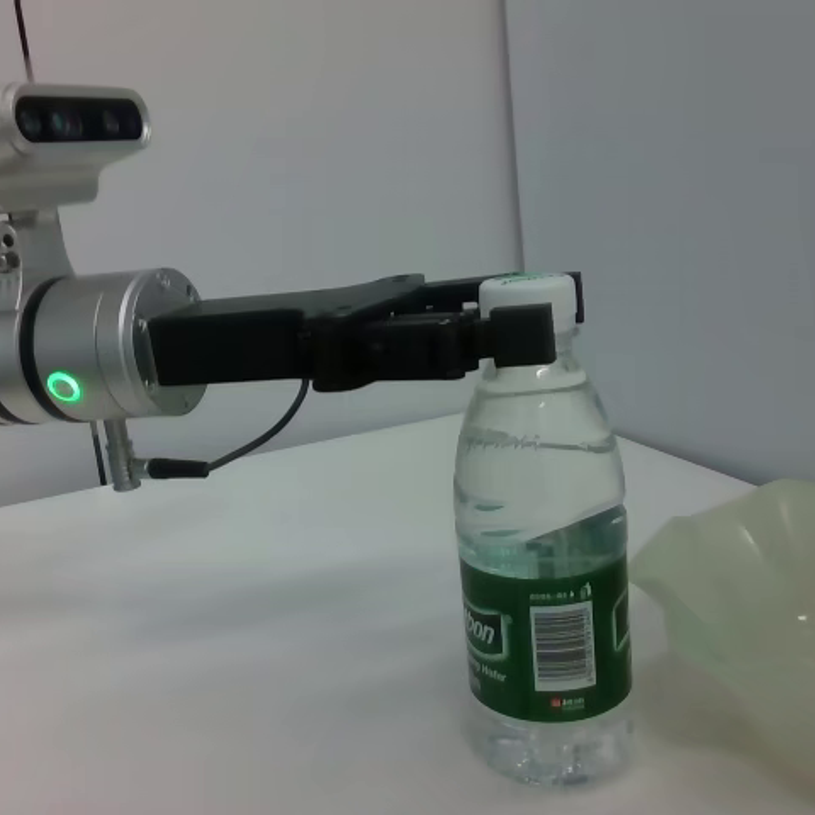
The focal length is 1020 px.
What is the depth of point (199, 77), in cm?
74.0
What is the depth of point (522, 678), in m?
0.350
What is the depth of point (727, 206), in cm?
62.4
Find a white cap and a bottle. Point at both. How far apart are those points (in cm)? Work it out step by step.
White cap: at (517, 289), depth ≈ 32.8 cm
Bottle: at (539, 474), depth ≈ 33.7 cm
Difference across the image ≈ 6.0 cm
Depth difference = 33.7 − 32.8 = 0.9 cm
Straight-line distance = √(difference across the image² + depth difference²) = √(6.0² + 0.9²) = 6.1 cm
